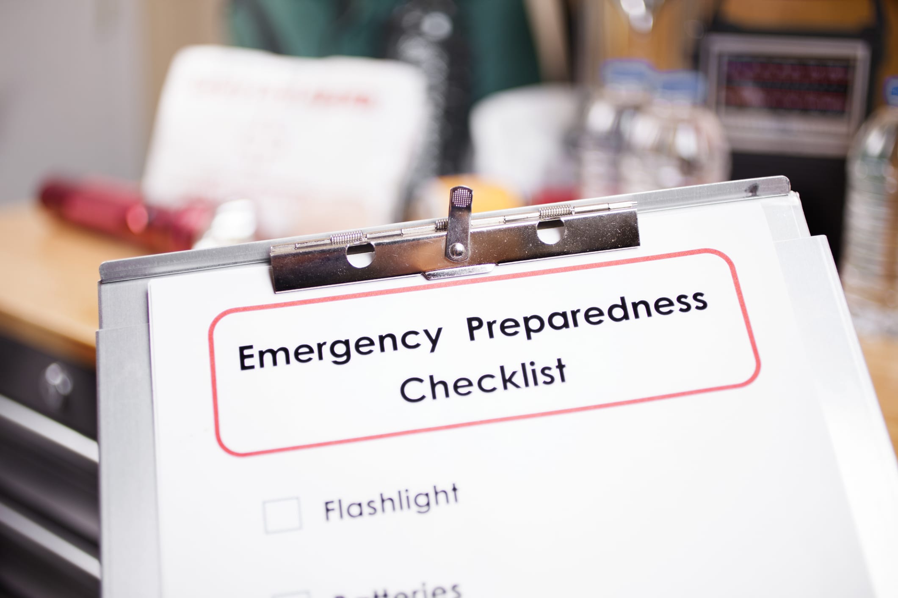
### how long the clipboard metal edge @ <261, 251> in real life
about 0.230 m

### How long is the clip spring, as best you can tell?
about 0.122 m

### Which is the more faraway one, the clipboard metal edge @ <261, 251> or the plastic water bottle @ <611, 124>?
the plastic water bottle

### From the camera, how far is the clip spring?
about 0.350 m

